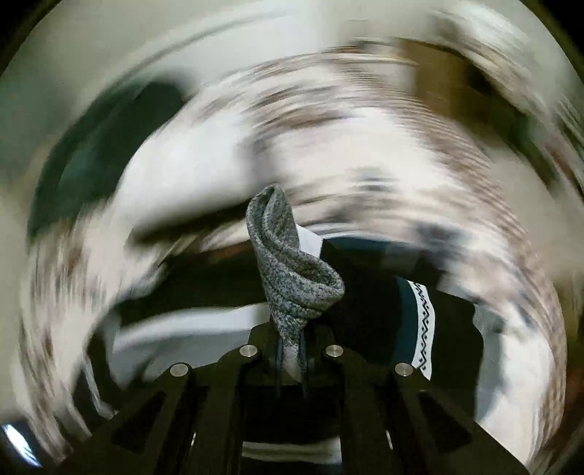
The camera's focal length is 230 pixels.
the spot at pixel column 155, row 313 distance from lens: 21.5 cm
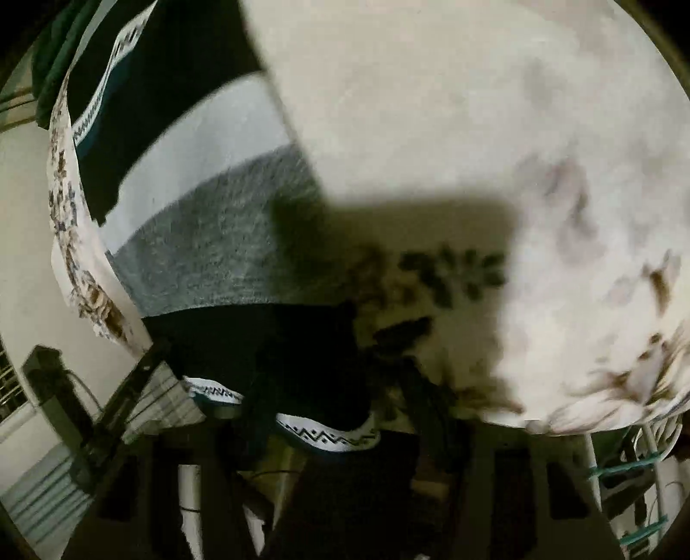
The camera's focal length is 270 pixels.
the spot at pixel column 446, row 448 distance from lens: 6.9 cm
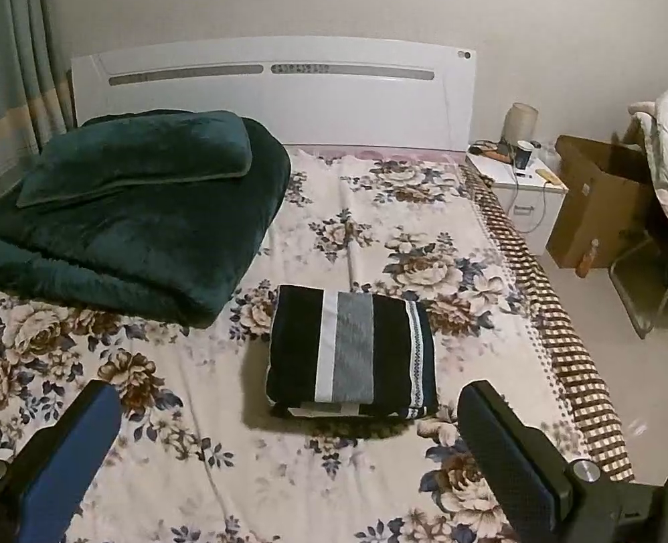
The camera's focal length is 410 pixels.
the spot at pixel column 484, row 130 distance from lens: 173.7 cm
